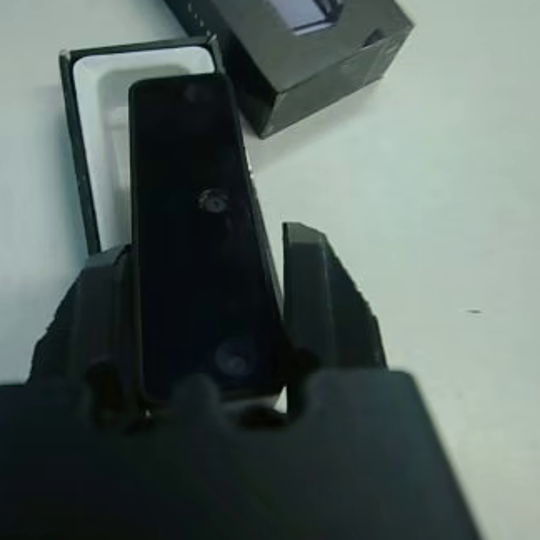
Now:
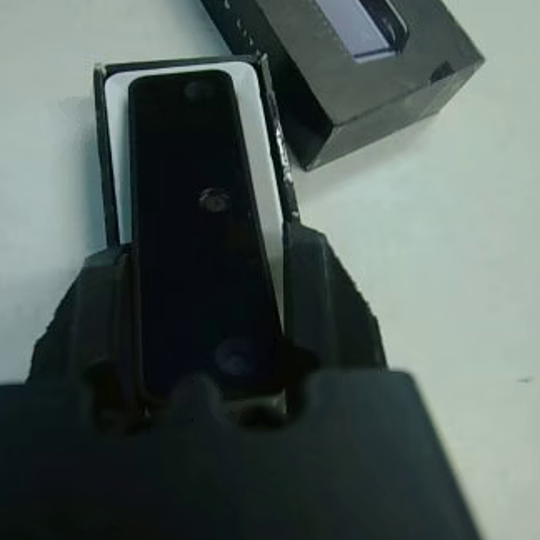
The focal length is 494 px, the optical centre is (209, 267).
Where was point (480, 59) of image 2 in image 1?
[410, 24]
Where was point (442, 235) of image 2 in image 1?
[388, 189]
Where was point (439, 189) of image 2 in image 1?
[384, 147]
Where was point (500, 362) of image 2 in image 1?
[446, 299]
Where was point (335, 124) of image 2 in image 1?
[279, 91]
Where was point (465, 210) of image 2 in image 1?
[409, 165]
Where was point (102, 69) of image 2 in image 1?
[67, 55]
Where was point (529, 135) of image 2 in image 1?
[466, 94]
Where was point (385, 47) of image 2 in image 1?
[322, 19]
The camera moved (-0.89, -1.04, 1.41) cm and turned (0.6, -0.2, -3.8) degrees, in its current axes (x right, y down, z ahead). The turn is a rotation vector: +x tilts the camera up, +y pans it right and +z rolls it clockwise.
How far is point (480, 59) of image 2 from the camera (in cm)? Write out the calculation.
Match in image 1: (410, 24)
Lens distortion: small
Without the rotation = (410, 24) rotated by (-0.6, 0.2, 3.8) degrees = (426, 44)
Disparity in x = 426 - 480 = -54 px
Pixels from centre = 426 - 209 = 217 px
Depth = (focal length × move right - pixels from centre × move ahead) / disparity = (494 × (-0.89) - 217 × 1.41) / (-54) = (-439.66 - 305.97) / (-54) = -745.63 / (-54) = 13.8 cm
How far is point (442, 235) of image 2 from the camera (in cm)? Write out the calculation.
Match in image 1: (388, 189)
Lens distortion: small
Without the rotation = (388, 189) rotated by (-0.6, 0.2, 3.8) degrees = (394, 206)
Disparity in x = 394 - 442 = -48 px
Pixels from centre = 394 - 209 = 185 px
Depth = (focal length × move right - pixels from centre × move ahead) / disparity = (494 × (-0.89) - 185 × 1.41) / (-48) = (-439.66 - 260.85) / (-48) = -700.51 / (-48) = 14.6 cm
